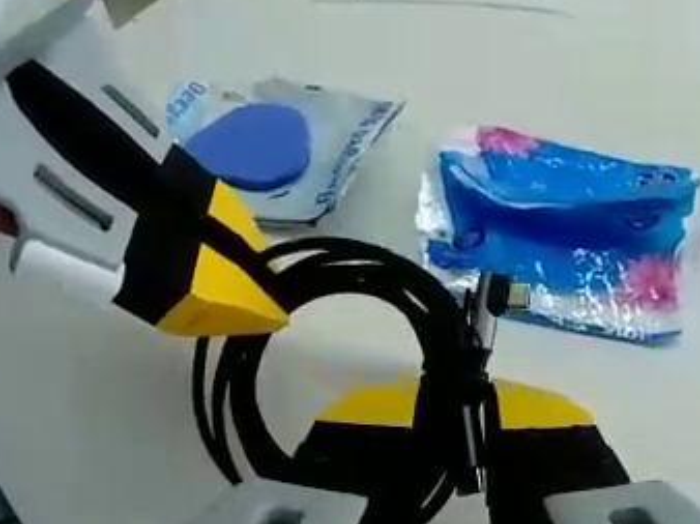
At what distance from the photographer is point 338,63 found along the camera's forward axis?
350 millimetres

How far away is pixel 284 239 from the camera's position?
0.825 feet

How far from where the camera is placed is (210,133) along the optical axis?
317 mm

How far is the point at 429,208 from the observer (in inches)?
8.13

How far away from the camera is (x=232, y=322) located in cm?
13.9

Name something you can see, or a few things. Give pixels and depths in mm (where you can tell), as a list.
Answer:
- white table (638, 40): 277 mm
- coiled black cable (390, 278)

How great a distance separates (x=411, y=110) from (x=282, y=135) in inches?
3.60

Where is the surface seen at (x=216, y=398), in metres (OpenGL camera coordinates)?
(-0.056, -0.056, -0.168)

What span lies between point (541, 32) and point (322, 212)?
0.841 ft

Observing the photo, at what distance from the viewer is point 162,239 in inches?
4.80

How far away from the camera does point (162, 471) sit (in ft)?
0.631

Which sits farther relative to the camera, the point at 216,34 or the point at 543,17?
the point at 216,34

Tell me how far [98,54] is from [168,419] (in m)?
0.172

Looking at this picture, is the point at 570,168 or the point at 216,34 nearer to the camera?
the point at 570,168

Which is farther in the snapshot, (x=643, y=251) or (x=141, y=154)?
(x=643, y=251)

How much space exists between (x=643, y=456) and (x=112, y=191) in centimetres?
21.1

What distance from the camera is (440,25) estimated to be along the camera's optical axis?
350 mm

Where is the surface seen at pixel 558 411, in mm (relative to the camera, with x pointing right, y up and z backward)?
(44, -35, -85)
